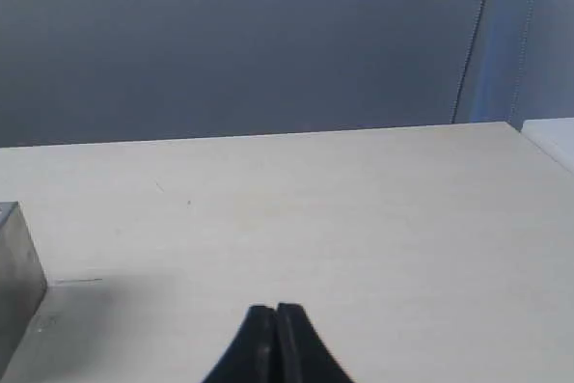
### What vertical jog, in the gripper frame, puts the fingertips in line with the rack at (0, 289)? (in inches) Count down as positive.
3.9

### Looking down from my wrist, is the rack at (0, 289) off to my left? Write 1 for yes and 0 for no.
1

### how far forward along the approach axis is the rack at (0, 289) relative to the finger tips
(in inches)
7.8

